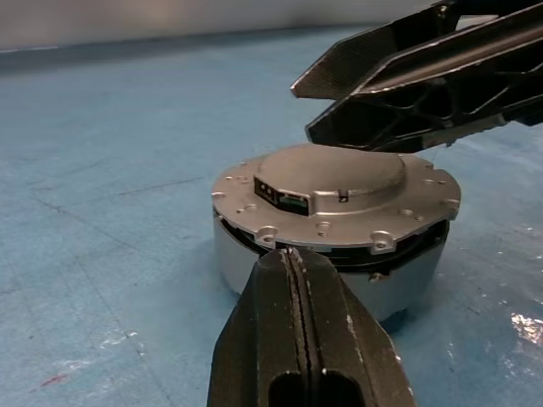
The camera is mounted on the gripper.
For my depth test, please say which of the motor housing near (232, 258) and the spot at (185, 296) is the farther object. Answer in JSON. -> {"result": "spot at (185, 296)"}
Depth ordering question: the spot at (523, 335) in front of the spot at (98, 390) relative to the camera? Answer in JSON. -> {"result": false}
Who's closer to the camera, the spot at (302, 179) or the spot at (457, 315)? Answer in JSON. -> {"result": "spot at (302, 179)"}
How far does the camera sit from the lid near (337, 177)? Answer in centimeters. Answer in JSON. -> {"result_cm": 13.4}
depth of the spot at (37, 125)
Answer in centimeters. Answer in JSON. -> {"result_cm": 30.9}
